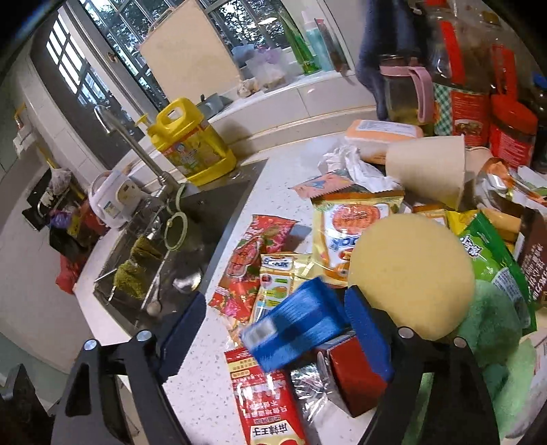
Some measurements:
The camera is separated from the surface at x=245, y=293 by 21.2 cm.
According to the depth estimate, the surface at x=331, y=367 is 10.2 cm from the camera.
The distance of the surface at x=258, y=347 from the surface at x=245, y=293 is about 7.2 cm.
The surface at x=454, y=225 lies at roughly 15.9 cm from the camera.
